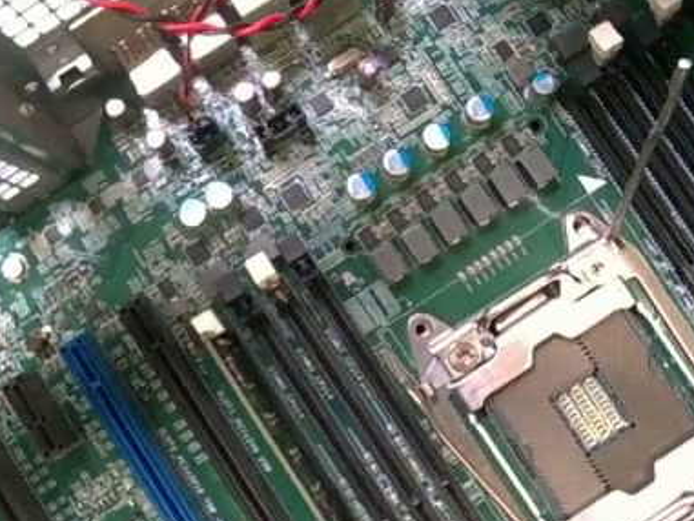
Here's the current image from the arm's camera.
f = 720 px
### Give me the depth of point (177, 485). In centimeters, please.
Its depth is about 20.3 cm.

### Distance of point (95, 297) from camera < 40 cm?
yes

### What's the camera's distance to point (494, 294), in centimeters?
That's 21.4 cm.

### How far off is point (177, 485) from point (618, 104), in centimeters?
Around 17.0 cm.

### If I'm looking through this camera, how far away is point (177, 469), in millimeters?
Its depth is about 210 mm.

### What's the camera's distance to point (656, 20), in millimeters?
207 mm.

